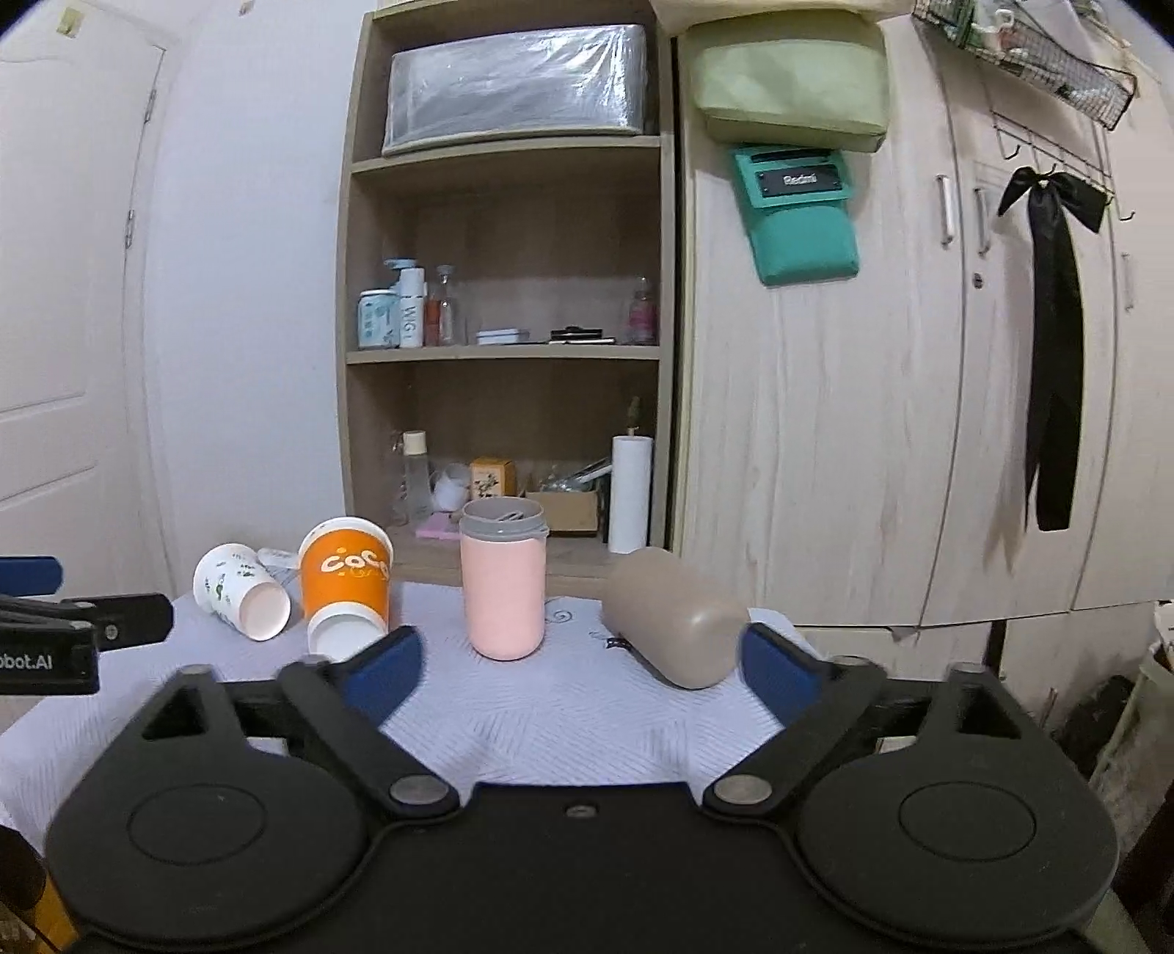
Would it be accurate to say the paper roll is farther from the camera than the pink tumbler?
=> Yes.
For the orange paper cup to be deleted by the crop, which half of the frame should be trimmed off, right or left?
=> Left.
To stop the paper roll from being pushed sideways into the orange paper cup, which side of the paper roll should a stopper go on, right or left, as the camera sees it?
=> Left.
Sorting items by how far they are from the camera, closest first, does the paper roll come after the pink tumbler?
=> Yes.
